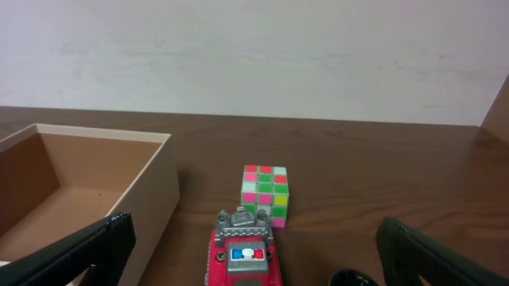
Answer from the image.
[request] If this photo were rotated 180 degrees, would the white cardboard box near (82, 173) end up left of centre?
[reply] no
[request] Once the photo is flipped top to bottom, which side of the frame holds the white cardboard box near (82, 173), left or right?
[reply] left
